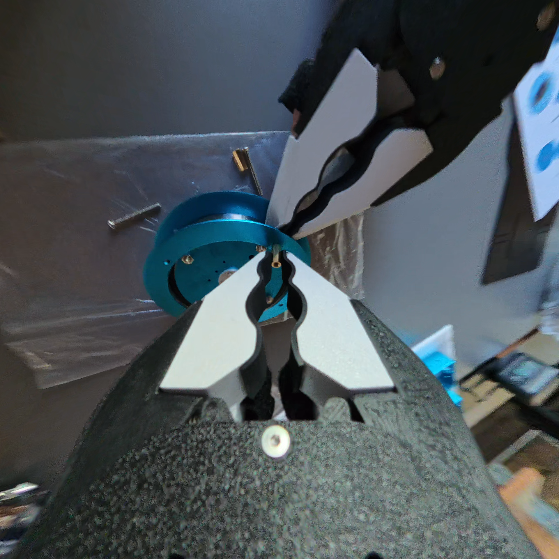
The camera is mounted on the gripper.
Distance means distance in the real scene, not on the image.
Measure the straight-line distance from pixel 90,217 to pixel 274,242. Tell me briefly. Just about 5.3 inches.
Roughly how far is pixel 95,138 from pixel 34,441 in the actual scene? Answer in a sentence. The distance is about 10.2 inches.
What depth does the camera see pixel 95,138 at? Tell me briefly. Roughly 6.1 inches from the viewpoint.
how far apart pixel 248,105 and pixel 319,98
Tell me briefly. Around 3.8 inches, point to point.
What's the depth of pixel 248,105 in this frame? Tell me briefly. Roughly 7.0 inches.
